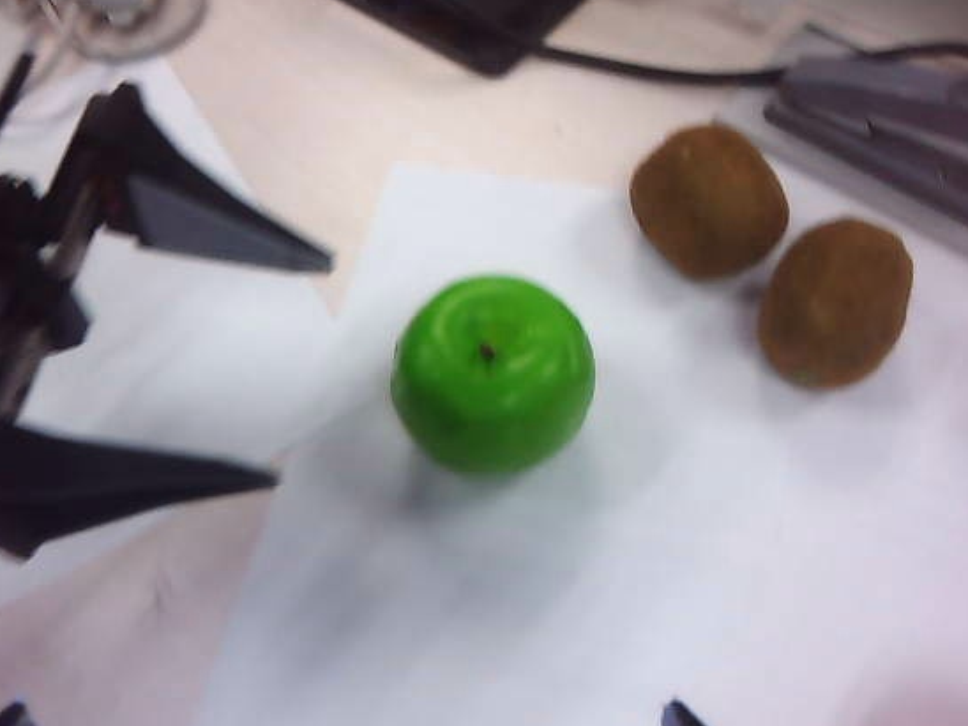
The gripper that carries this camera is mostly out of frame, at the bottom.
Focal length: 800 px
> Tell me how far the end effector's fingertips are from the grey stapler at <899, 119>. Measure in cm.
39.1 centimetres
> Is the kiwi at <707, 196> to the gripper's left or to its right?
right
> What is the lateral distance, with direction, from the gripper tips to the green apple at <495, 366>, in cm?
right: 3.2 centimetres
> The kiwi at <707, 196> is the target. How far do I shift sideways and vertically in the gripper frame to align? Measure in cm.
right: 12.4 centimetres, down: 2.4 centimetres
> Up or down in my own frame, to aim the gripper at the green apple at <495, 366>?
down
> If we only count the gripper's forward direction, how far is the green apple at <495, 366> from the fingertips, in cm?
19.3 centimetres
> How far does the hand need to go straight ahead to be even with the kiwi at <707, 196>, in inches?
10.9 inches
